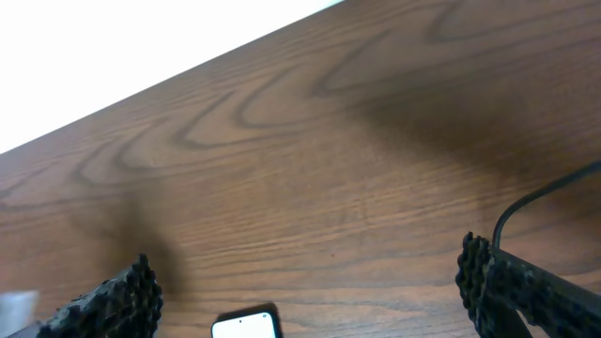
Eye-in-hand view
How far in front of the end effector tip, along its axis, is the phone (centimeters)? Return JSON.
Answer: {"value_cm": 14}
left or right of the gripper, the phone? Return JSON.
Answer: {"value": "left"}
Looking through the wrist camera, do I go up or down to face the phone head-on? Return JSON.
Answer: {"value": "down"}
